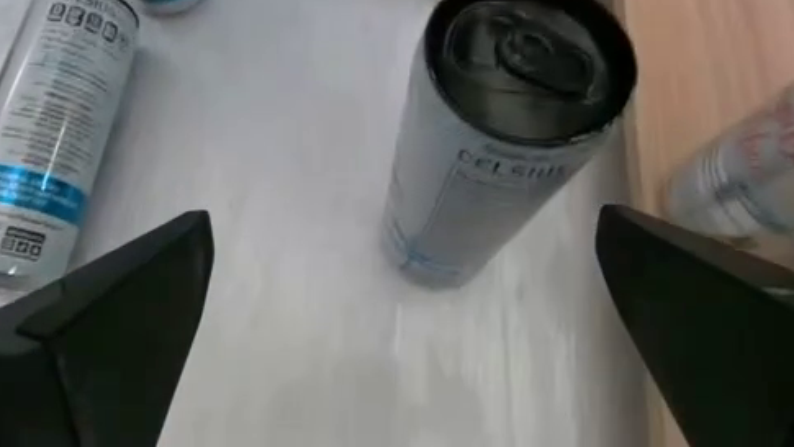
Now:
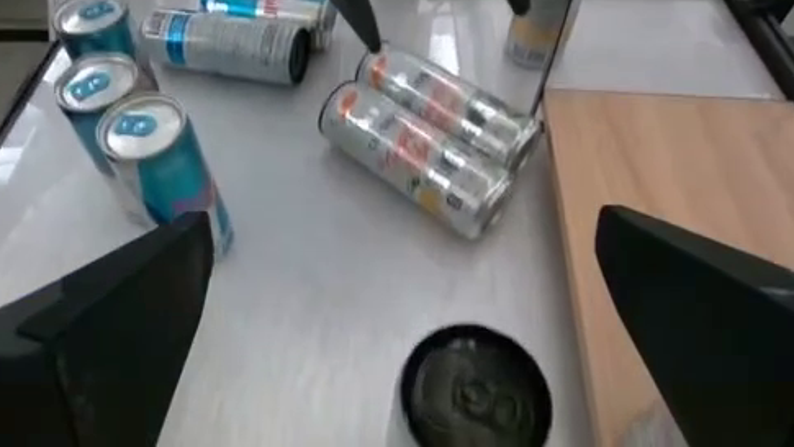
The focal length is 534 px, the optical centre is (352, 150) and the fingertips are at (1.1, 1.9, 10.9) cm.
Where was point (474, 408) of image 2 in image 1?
[527, 62]
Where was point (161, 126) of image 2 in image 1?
out of view
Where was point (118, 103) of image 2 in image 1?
out of view
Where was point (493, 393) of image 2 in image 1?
[553, 48]
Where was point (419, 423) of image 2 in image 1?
[448, 75]
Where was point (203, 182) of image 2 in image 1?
out of view
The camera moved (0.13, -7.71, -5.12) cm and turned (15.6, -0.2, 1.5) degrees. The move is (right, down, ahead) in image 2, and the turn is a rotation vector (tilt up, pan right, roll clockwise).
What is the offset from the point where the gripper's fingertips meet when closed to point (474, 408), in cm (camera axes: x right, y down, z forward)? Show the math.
Same point in image 1: (527, 62)
Lens distortion: small
With the camera's turn undone = (527, 62) rotated by (-15.6, 0.2, -1.5) degrees = (527, 204)
Shift in y = 204 − 408 = -204 px
Pixels from centre = 204 − 150 = 54 px
Depth = (focal length × move down − pixels from centre × move ahead) / shift = (534 × (-7.71) − 54 × (-5.12)) / (-204) = (-4117.14 − (-276.48)) / (-204) = -3840.66 / (-204) = 18.8 cm
Right of the camera = (x − centre x) × depth / focal length = (474 − 352) × 18.8 / 534 = 4.3 cm
Down from the camera = (y − centre y) × depth / focal length = (408 − 150) × 18.8 / 534 = 9.1 cm
Offset = (right, down, depth) − fingertips = (4.3, 9.1, 18.8) − (1.1, 1.9, 10.9) = (3.2, 7.2, 7.9) cm
If I closed now, would that point be between the fingertips? no
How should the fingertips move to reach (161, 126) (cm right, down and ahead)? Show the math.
Same point in image 1: out of view, so can't triangulate
Estimated depth ≈ 30.9 cm
Right of the camera = (x − centre x) × depth / focal length = (161 − 352) × 30.9 / 534 = -11.1 cm
Down from the camera = (y − centre y) × depth / focal length = (126 − 150) × 30.9 / 534 = -1.4 cm
Offset = (right, down, depth) − fingertips = (-11.1, -1.4, 30.9) − (1.1, 1.9, 10.9) = (-12.2, -3.3, 20.0) cm
If I closed now, would that point be between the fingertips? no
